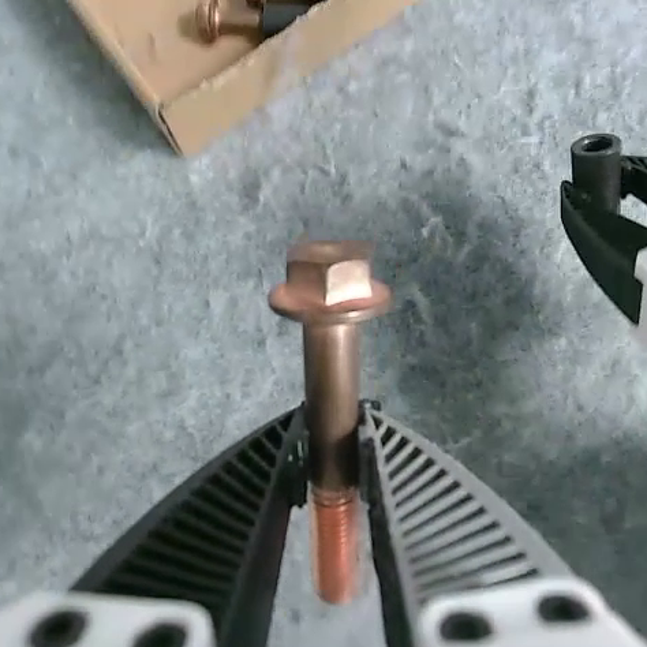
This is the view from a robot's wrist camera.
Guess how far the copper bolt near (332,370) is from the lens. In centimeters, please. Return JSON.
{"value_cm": 11.6}
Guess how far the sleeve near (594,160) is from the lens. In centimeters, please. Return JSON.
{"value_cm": 23.2}
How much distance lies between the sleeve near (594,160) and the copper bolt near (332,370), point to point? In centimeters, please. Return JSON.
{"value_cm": 16.6}
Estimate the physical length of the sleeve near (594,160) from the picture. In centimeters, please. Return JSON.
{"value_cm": 2.7}
